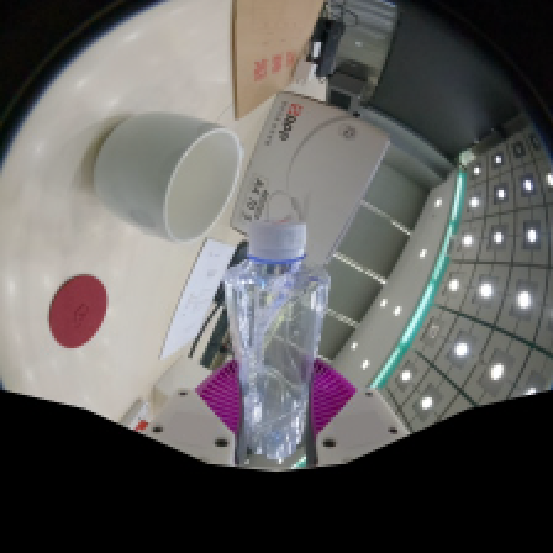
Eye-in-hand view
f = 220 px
Is the white box @ (317, 178) farther from the camera than the white cup @ (169, 174)? Write 1 for yes and 0 for no.
1
Measured from the camera, is the point at (257, 156) farther than the point at (361, 151)? Write 1 for yes and 0 for no.
1
Could you estimate how far the point at (253, 176) is from the camera?
About 388 millimetres.
From the camera, how far is the point at (317, 240)?
About 410 millimetres.
